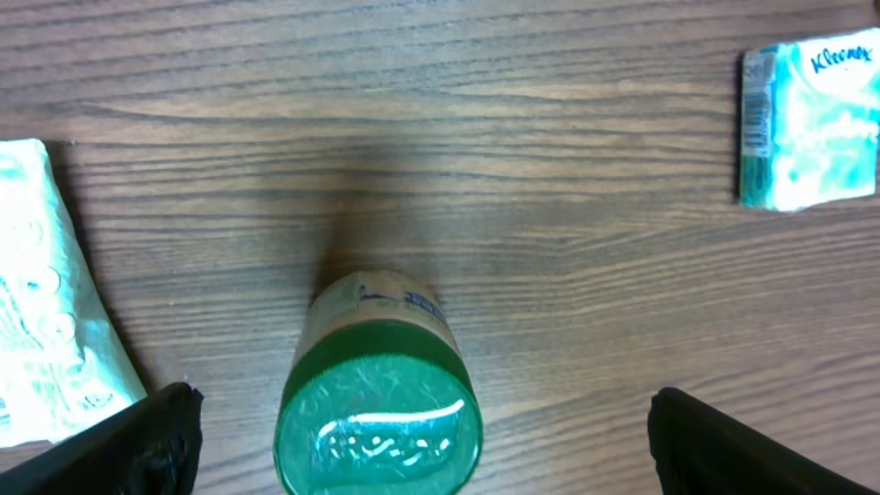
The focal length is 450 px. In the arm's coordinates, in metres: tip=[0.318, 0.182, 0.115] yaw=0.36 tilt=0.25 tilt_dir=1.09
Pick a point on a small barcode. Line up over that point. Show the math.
Small barcode: at (756, 101)
Going straight down, the gripper lands at: (389, 254)
Offset right in the picture ≈ 0.169 m
Offset up in the picture ≈ 0.070 m
Picture right, in the arm's axes = (cos(yaw), sin(yaw)) = (cos(0.36), sin(0.36)) = (0.936, 0.352)
Picture up, in the arm's axes = (-sin(yaw), cos(yaw)) = (-0.352, 0.936)
Move = offset right × picture right + offset up × picture up = 0.169 × (0.936, 0.352) + 0.070 × (-0.352, 0.936) = (0.134, 0.125) m
Goal = tip + move = (0.318, 0.182) + (0.134, 0.125) = (0.452, 0.307) m
Length of the move = √(0.134² + 0.125²) = 0.183 m
Lined up already (within 0.02 m)? 0.183 ≥ 0.02, so no
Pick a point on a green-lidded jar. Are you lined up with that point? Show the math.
Green-lidded jar: at (380, 421)
Going straight down, the gripper lands at: (389, 254)
Offset right in the picture ≈ -0.010 m
Offset up in the picture ≈ -0.027 m
Picture right, in the arm's axes = (cos(yaw), sin(yaw)) = (cos(0.36), sin(0.36)) = (0.936, 0.352)
Picture up, in the arm's axes = (-sin(yaw), cos(yaw)) = (-0.352, 0.936)
Move = offset right × picture right + offset up × picture up = -0.010 × (0.936, 0.352) + (-0.027) × (-0.352, 0.936) = (0.000, -0.029) m
Goal = tip + move = (0.318, 0.182) + (0.000, -0.029) = (0.318, 0.153) m
Length of the move = √(0.000² + (-0.029)²) = 0.029 m
Lined up (within 0.02 m)? 0.029 ≥ 0.02, so no
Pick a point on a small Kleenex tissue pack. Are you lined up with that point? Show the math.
Small Kleenex tissue pack: at (811, 80)
Going straight down, the gripper lands at: (389, 254)
Offset right in the picture ≈ 0.181 m
Offset up in the picture ≈ 0.078 m
Picture right, in the arm's axes = (cos(yaw), sin(yaw)) = (cos(0.36), sin(0.36)) = (0.936, 0.352)
Picture up, in the arm's axes = (-sin(yaw), cos(yaw)) = (-0.352, 0.936)
Move = offset right × picture right + offset up × picture up = 0.181 × (0.936, 0.352) + 0.078 × (-0.352, 0.936) = (0.142, 0.137) m
Goal = tip + move = (0.318, 0.182) + (0.142, 0.137) = (0.460, 0.319) m
Length of the move = √(0.142² + 0.137²) = 0.197 m
Lined up (within 0.02 m)? 0.197 ≥ 0.02, so no
